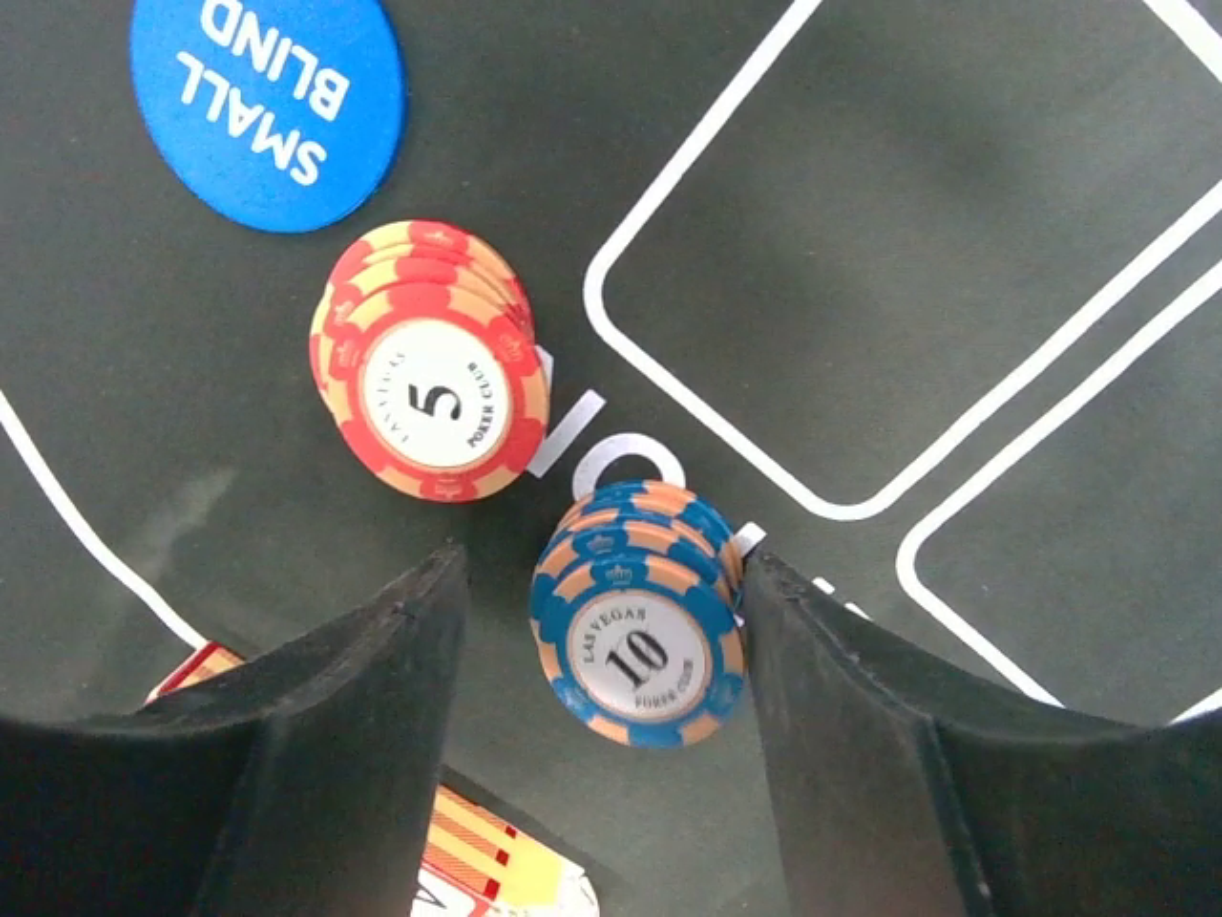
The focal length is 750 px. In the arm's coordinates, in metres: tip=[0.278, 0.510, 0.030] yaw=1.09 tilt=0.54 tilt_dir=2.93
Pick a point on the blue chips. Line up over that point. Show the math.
Blue chips: at (642, 640)
Going straight down, the gripper lands at: (604, 565)
Gap right in the image ≈ 0.009 m
Gap up in the image ≈ -0.010 m
Image right, in the arm's axes = (cos(yaw), sin(yaw)) = (cos(1.09), sin(1.09)) = (0.462, 0.887)
Image up, in the arm's axes = (-sin(yaw), cos(yaw)) = (-0.887, 0.462)
Move = gap right · image right + gap up · image up = 0.009 · (0.462, 0.887) + (-0.010) · (-0.887, 0.462) = (0.013, 0.003) m
Goal = tip + move = (0.278, 0.510) + (0.013, 0.003) = (0.291, 0.513) m
Length of the move = √(0.013² + 0.003²) = 0.013 m
Lined up before the move (within 0.02 m)? 0.013 < 0.02, so yes
